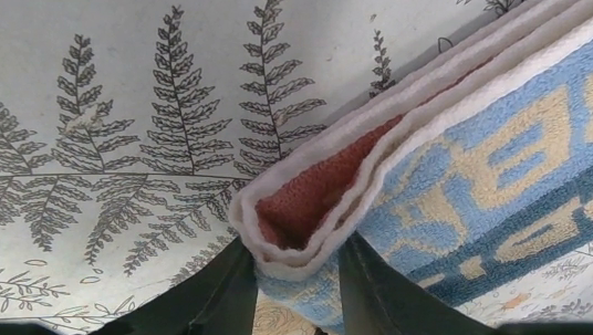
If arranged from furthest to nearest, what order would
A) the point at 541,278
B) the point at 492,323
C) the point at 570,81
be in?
1. the point at 492,323
2. the point at 541,278
3. the point at 570,81

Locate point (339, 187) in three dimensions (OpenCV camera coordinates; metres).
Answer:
(0.011, 0.005, 0.128)

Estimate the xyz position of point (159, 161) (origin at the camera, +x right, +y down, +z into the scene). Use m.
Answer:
(-0.033, -0.001, 0.114)

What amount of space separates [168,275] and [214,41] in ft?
0.268

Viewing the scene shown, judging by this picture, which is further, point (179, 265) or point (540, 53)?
point (179, 265)

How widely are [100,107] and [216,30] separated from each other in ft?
0.095

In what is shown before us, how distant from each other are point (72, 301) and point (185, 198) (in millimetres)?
50

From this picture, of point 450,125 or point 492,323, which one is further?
point 492,323

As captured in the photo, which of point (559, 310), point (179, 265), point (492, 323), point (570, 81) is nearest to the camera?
point (570, 81)

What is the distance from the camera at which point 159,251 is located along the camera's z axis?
138 millimetres

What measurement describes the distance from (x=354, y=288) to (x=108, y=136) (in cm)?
6.3

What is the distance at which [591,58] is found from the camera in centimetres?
11.8

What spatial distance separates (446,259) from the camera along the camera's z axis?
0.172m

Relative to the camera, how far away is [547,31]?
112 millimetres

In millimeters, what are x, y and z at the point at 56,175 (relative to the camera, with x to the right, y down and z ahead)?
(-53, 2, 107)

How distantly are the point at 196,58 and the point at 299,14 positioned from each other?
0.91 inches

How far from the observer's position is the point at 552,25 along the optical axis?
11.2 cm

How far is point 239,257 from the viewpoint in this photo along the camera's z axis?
11.6 cm

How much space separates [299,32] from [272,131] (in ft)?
0.089

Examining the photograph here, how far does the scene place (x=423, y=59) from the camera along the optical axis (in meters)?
0.120

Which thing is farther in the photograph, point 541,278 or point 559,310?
point 559,310

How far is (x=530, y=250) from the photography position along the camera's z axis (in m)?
0.189

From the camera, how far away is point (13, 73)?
8.8cm
